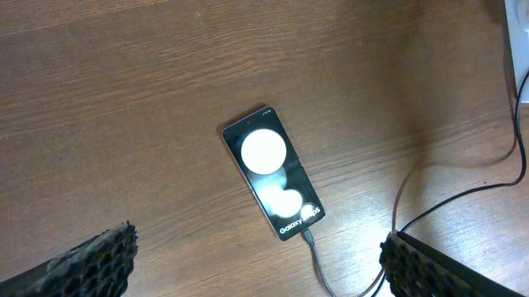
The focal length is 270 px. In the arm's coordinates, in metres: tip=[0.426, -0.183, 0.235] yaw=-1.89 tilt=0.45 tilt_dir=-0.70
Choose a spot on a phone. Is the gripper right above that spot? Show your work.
Phone: pixel (256, 139)
Going straight down, the gripper lands at: (229, 167)
Gap right in the picture ≈ 0.032 m
Gap up in the picture ≈ 0.036 m
Picture right, in the arm's axes = (cos(yaw), sin(yaw)) = (cos(-1.89), sin(-1.89)) = (-0.314, -0.949)
Picture up, in the arm's axes = (-sin(yaw), cos(yaw)) = (0.949, -0.314)
Move = gap right × picture right + gap up × picture up = 0.032 × (-0.314, -0.949) + 0.036 × (0.949, -0.314) = (0.024, -0.042) m
Goal = tip + move = (0.426, -0.183) + (0.024, -0.042) = (0.450, -0.225) m
Distance to move = √(0.024² + (-0.042)²) = 0.048 m
Lined up (within 0.02 m)? 0.048 ≥ 0.02, so no
